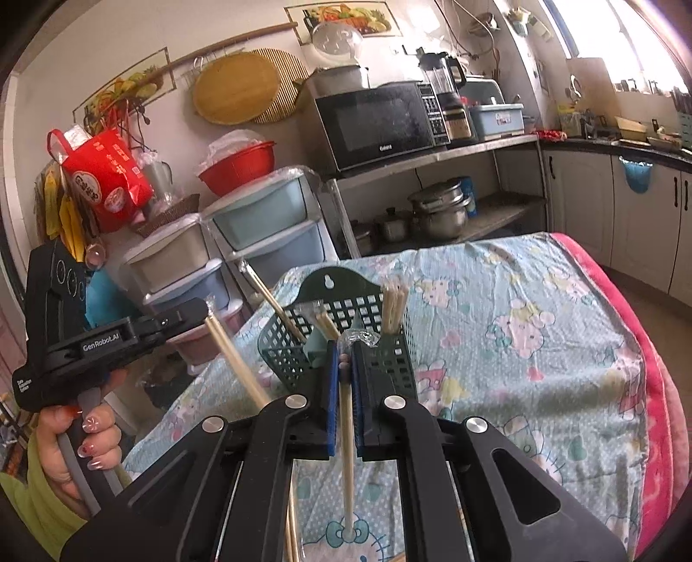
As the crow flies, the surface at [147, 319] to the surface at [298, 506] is 0.23 meters.
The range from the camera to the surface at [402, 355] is 0.26 meters.
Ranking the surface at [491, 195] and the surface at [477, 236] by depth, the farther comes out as the surface at [491, 195].
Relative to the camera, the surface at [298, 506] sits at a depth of 0.20 meters.
